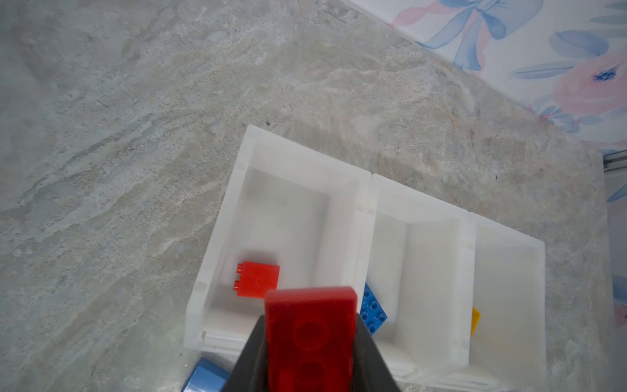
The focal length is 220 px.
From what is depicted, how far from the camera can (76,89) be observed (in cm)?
21.9

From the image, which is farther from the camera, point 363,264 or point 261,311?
point 261,311

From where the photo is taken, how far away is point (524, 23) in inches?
13.01

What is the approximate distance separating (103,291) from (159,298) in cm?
4.6

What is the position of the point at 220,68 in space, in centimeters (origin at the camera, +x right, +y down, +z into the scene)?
(-10.7, -14.6, 26.4)

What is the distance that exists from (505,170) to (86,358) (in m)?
0.589

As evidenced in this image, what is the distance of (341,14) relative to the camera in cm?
33.0

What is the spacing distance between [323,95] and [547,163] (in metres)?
0.447

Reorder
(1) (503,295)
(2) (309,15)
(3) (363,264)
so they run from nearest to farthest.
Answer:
(3) (363,264), (1) (503,295), (2) (309,15)

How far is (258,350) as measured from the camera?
2.84 inches

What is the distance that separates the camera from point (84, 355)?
19.0 centimetres

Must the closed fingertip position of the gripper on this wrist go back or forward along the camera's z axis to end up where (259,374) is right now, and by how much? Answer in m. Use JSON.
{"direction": "back", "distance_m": 0.027}

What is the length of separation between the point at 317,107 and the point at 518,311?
1.114ft

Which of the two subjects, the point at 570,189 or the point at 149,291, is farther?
the point at 570,189

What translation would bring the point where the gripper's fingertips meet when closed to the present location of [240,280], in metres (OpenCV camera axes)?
(-0.068, 0.025, 0.122)

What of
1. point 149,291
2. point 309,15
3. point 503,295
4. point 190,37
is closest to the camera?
point 149,291

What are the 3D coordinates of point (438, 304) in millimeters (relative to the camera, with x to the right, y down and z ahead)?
(134, 104, 229)

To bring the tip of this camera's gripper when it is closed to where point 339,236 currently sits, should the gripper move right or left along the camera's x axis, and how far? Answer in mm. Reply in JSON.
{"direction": "right", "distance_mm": 29}

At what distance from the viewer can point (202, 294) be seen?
6.08 inches

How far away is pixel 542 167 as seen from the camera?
40.5 cm

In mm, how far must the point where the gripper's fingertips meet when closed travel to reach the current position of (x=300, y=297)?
33

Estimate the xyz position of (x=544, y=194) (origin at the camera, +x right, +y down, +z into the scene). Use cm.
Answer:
(42.2, -0.7, 39.4)

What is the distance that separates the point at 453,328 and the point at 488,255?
16.2cm

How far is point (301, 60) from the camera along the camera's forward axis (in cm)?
29.7

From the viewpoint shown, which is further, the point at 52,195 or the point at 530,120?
the point at 530,120

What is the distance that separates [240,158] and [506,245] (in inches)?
13.30

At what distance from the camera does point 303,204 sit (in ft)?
0.860
